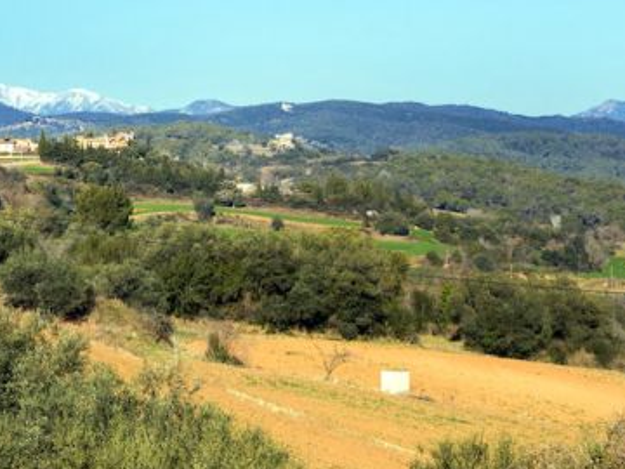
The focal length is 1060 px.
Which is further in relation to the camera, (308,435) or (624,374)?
(624,374)

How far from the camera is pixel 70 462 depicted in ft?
39.9

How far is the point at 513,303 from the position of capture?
55273 millimetres

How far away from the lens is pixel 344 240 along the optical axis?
61030 millimetres

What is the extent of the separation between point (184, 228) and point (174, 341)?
859 inches

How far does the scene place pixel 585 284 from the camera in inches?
3195

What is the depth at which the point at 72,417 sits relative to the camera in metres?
15.3

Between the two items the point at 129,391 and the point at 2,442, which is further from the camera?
the point at 129,391

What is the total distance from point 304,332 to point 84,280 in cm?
1288

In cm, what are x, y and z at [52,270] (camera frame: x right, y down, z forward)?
(-1080, 147, 4338)

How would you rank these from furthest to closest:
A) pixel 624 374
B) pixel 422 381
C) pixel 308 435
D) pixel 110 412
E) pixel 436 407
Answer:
pixel 624 374 > pixel 422 381 > pixel 436 407 > pixel 308 435 > pixel 110 412

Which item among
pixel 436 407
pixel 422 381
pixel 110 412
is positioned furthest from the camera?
pixel 422 381

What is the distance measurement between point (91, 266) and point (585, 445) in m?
43.9

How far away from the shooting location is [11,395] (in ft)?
54.8

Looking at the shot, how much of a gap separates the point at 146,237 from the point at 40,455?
5123 cm

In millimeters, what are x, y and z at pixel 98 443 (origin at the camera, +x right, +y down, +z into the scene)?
(-2772, 2711, 13450)

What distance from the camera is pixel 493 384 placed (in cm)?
4297

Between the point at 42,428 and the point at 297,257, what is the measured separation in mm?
41062

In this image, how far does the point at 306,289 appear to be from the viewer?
172 feet

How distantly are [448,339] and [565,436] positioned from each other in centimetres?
2699

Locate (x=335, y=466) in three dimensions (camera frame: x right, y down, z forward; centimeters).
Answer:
(50, 495, 2257)

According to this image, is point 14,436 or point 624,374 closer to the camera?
point 14,436

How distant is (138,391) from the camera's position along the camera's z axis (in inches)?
716
